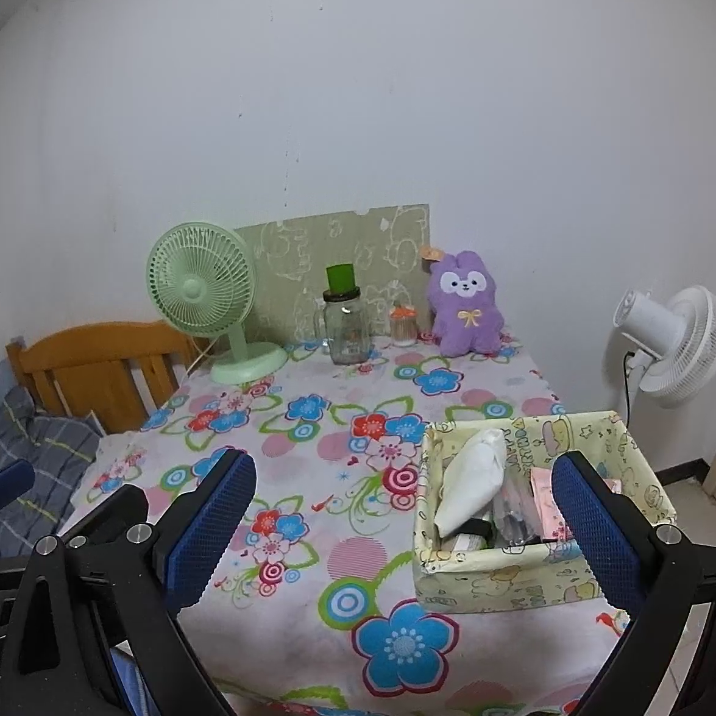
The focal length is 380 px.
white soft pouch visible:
Yes.
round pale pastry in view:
No.
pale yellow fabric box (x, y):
(528,582)
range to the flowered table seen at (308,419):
0.556 m.
